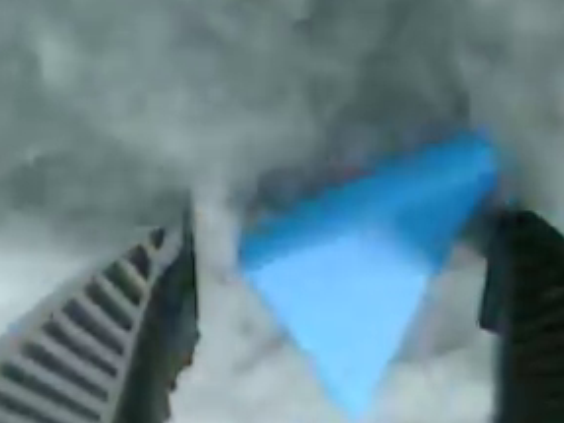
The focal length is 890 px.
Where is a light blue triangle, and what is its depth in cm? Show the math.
Pixel: (358, 276)
Edge pixels: (288, 333), (495, 180)
Size in pixels = √((495 - 288)² + (333 - 180)²) = 257 px
Actual size ≈ 3.5 cm
Distance from the camera = focal length × actual size / size in pixels = 890 × 3.5 / 257 = 12.1 cm
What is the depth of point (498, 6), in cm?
11.2
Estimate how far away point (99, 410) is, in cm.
8.9
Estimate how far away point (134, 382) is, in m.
0.10
